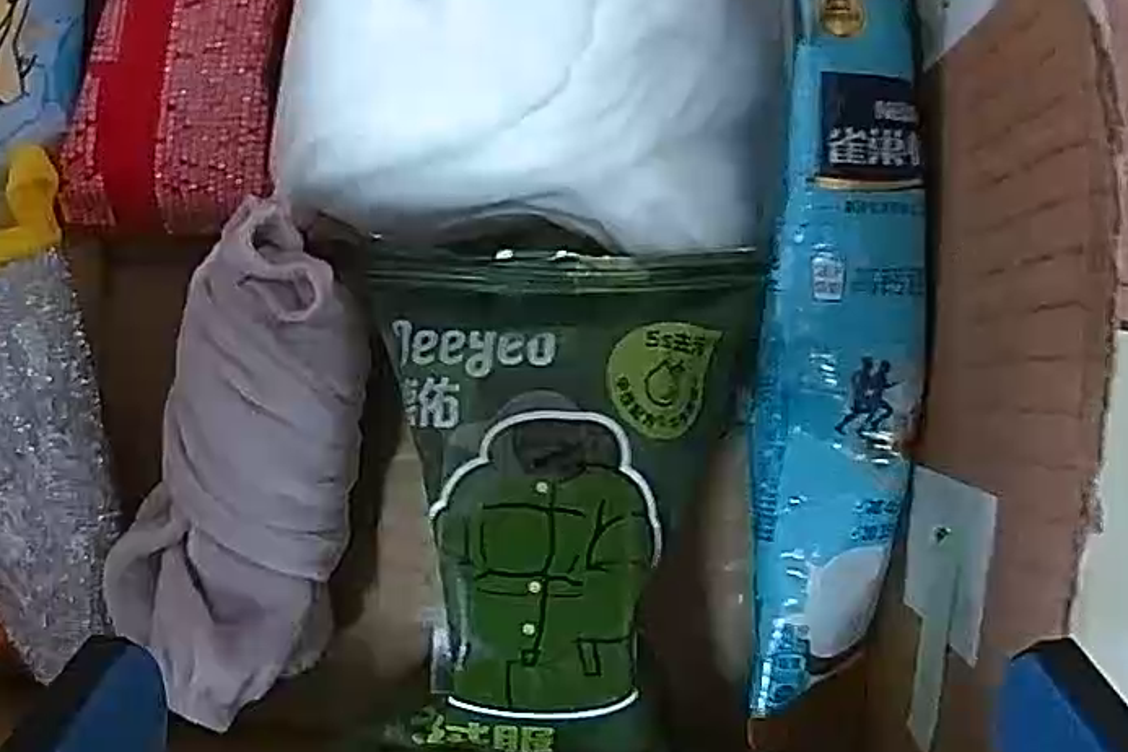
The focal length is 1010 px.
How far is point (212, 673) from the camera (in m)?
0.19
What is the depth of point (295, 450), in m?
0.20
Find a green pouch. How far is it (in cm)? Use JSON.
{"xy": [555, 507], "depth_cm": 17.8}
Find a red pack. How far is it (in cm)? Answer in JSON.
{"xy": [179, 34], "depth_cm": 20.6}
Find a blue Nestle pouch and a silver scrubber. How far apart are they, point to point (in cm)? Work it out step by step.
Blue Nestle pouch: pixel (845, 326), depth ≈ 18.7 cm
Silver scrubber: pixel (17, 458), depth ≈ 20.0 cm
Gap in the image plane ≈ 17.9 cm
Depth gap = 20.0 - 18.7 = 1.3 cm
Distance = √(gap in the image plane² + depth gap²) = √(17.9² + 1.3²) = 17.9 cm
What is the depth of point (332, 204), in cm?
19.1
